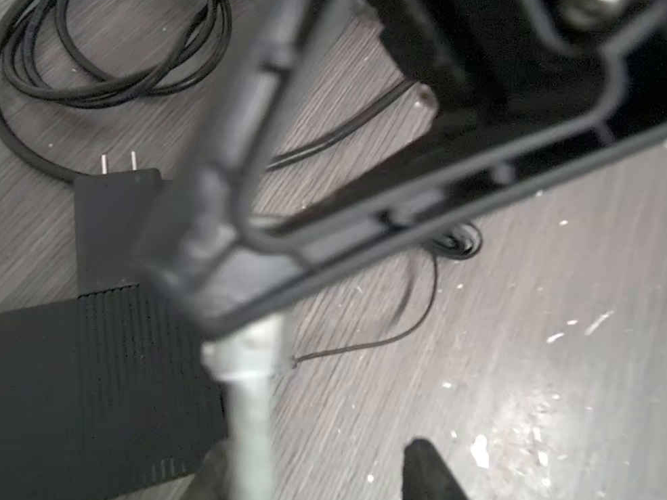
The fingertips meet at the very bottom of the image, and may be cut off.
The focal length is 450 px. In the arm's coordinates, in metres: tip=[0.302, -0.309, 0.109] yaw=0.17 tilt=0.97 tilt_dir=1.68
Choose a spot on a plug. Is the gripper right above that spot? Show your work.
Plug: pixel (110, 198)
Where the gripper would land: (288, 473)
Offset right in the image ≈ -0.078 m
Offset up in the image ≈ 0.095 m
Image right, in the arm's axes = (cos(yaw), sin(yaw)) = (cos(0.17), sin(0.17)) = (0.986, 0.169)
Image up, in the arm's axes = (-sin(yaw), cos(yaw)) = (-0.169, 0.986)
Move = offset right * image right + offset up * image up = -0.078 * (0.986, 0.169) + 0.095 * (-0.169, 0.986) = (-0.093, 0.080) m
New position = tip + move = (0.302, -0.309) + (-0.093, 0.080) = (0.209, -0.229) m
Length of the move = sqrt((-0.093)^2 + 0.080^2) = 0.123 m
Lined up (within 0.02 m)? 0.123 >= 0.02, so no
